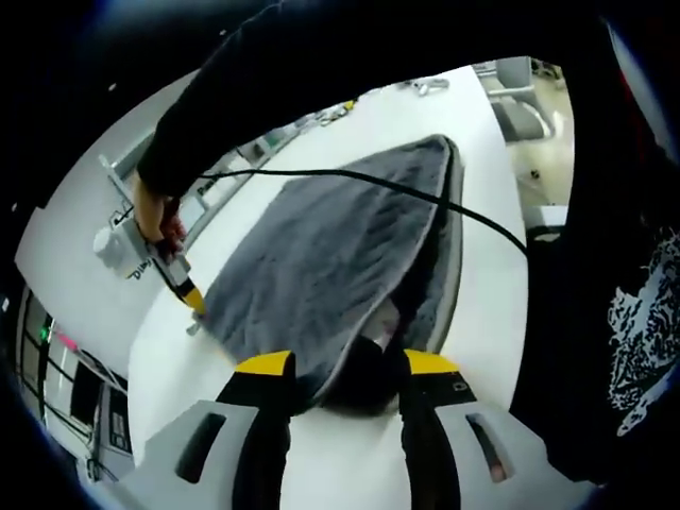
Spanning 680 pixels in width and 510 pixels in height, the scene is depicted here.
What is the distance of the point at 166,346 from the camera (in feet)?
1.174

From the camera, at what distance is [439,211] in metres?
0.185

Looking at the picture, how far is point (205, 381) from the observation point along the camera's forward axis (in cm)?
21.3

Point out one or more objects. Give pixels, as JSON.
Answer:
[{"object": "black cable", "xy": [425, 197]}]

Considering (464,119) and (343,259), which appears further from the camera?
(464,119)

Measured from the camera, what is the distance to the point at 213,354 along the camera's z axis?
0.244 m

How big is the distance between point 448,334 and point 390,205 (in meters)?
0.137

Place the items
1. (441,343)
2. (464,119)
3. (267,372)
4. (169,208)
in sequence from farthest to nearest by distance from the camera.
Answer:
(464,119)
(169,208)
(441,343)
(267,372)

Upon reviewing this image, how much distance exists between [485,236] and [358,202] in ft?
0.482

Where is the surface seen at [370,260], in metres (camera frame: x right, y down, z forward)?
(0.021, 0.005, 0.185)

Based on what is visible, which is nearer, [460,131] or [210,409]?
[210,409]

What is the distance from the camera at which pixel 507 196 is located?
165 millimetres

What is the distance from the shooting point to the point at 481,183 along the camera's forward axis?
0.633 ft

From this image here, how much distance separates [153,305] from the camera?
73.8 cm

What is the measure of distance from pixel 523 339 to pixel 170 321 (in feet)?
2.177

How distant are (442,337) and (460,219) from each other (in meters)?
0.106

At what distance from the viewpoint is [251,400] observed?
0.067 metres

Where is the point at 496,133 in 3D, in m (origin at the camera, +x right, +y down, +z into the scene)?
(0.219, -0.173, 0.234)
